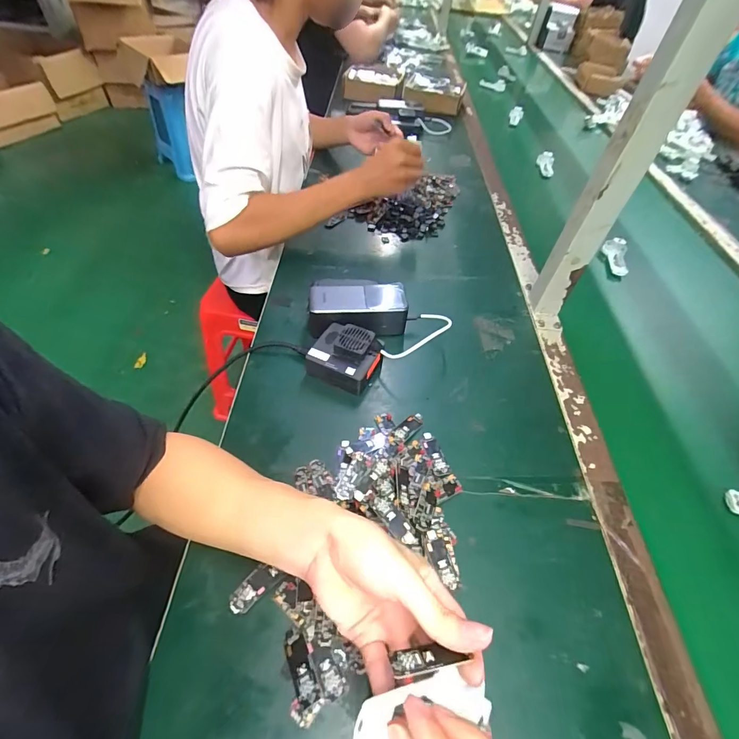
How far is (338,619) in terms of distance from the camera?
25.8cm

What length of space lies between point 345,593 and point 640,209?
1144mm

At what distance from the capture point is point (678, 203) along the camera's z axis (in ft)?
2.824

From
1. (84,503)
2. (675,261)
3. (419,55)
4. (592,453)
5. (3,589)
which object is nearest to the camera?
(3,589)

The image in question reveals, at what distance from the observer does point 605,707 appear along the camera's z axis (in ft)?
0.964

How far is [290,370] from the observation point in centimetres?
48.7

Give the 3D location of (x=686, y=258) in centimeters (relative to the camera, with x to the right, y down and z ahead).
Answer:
(80.5, -28.3, 97.0)

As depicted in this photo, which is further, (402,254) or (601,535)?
(402,254)

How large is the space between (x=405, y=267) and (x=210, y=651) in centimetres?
55.7

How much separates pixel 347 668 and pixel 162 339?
1.454 metres

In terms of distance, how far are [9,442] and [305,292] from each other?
40.8cm

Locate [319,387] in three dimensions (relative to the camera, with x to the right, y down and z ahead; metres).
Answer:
(-0.062, 0.022, 0.476)

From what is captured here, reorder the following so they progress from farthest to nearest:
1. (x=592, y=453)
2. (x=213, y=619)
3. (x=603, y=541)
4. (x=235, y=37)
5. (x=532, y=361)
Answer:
(x=235, y=37), (x=532, y=361), (x=592, y=453), (x=603, y=541), (x=213, y=619)

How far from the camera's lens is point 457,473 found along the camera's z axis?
410 mm

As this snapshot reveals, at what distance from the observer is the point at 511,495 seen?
0.399 m

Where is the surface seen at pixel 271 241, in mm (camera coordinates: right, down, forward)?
(-163, -212, 633)

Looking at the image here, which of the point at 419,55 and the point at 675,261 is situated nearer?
the point at 675,261

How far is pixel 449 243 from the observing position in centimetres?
69.3

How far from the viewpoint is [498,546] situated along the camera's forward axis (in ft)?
1.199

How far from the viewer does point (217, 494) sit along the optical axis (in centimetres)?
31.0

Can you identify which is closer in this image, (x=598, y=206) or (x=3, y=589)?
(x=3, y=589)

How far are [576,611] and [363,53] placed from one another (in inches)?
65.72

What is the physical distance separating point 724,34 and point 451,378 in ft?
1.273
